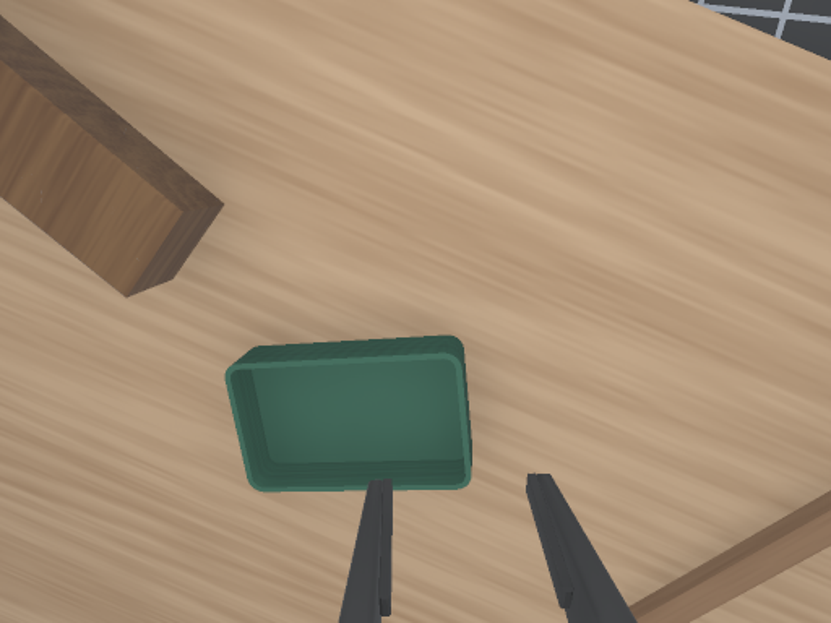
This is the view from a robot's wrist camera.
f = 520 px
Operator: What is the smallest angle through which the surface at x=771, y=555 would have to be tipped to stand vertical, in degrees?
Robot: ~89 deg
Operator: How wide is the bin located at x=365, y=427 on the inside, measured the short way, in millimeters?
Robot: ~38 millimetres
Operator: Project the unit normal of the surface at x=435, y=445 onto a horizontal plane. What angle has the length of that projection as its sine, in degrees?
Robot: ~0 deg
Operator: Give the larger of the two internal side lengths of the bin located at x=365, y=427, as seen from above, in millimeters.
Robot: ~63 millimetres
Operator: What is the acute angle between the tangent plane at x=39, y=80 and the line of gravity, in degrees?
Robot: ~1 deg
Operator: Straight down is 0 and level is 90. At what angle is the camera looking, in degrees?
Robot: ~18 deg
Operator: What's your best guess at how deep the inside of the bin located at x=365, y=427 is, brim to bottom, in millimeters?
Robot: ~13 millimetres
